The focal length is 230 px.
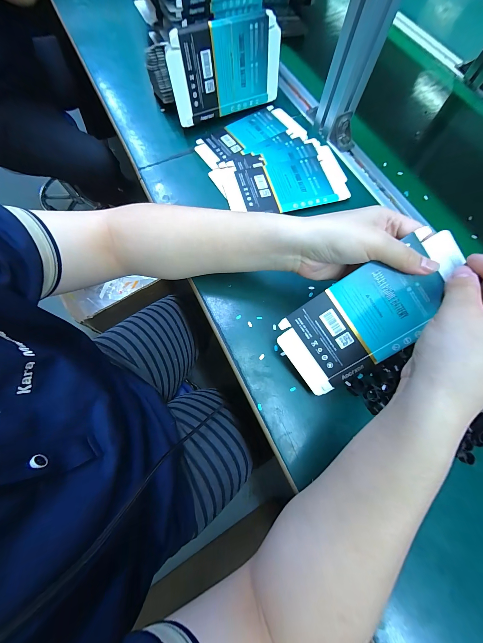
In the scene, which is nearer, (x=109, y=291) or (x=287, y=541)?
(x=287, y=541)

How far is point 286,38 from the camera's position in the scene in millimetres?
468

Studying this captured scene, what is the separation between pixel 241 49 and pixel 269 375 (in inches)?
17.52

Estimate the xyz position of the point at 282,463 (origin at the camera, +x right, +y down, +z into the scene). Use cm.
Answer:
(4.2, 14.5, 23.2)

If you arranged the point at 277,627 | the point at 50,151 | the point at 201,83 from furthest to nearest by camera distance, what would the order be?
the point at 50,151 > the point at 201,83 > the point at 277,627

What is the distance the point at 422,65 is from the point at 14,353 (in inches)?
34.40

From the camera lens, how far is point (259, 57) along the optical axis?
333 mm

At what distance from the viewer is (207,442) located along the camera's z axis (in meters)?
0.418

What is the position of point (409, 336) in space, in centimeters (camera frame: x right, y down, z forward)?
(16.0, 1.4, 21.6)

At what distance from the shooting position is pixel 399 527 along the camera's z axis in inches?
5.80

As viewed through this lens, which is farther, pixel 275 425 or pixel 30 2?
pixel 30 2

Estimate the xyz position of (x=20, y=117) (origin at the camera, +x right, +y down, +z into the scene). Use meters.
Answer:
(-0.633, -0.585, 0.653)

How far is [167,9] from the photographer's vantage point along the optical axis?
1.136ft

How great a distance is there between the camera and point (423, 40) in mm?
468

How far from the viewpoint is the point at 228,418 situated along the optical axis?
1.530 ft

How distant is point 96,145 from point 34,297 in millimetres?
777

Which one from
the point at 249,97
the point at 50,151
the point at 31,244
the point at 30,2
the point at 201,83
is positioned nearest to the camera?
the point at 31,244

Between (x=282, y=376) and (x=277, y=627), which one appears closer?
(x=277, y=627)

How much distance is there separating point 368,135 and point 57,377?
0.583 meters

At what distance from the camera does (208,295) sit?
287 millimetres

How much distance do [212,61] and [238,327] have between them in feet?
1.209

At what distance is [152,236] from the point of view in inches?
9.73

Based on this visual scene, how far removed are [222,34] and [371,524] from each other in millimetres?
542
